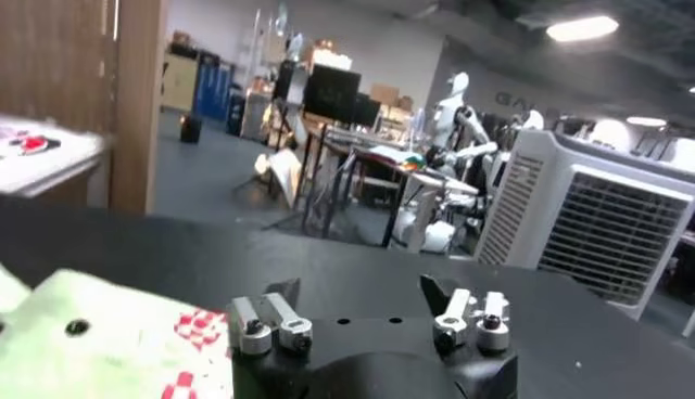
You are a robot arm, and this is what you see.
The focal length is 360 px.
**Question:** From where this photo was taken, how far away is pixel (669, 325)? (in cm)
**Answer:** 297.5 cm

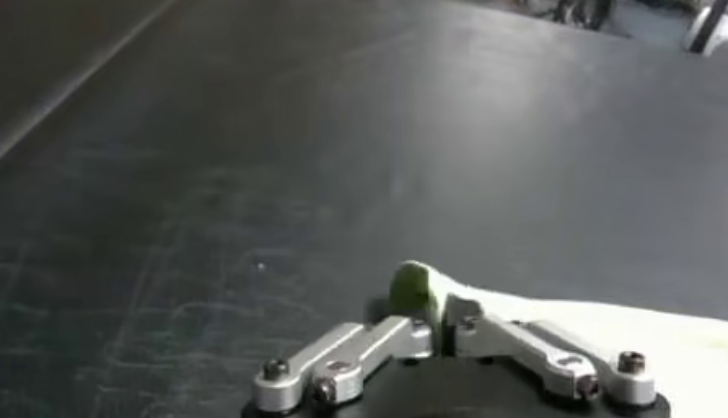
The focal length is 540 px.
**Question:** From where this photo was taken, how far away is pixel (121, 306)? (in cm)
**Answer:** 21.1 cm

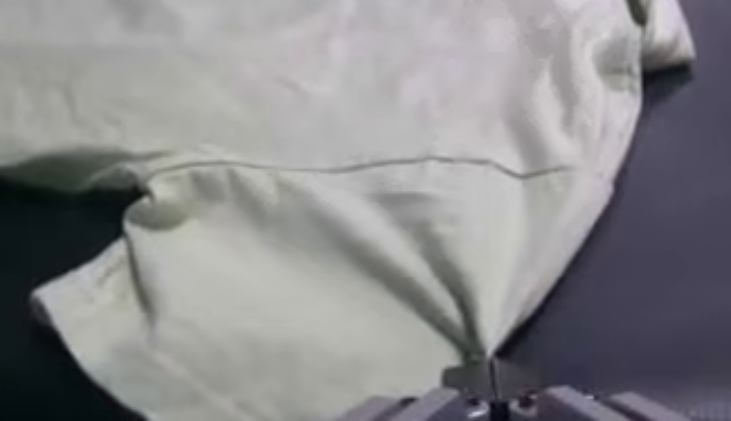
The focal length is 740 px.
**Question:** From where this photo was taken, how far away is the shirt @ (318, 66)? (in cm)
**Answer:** 37.9 cm

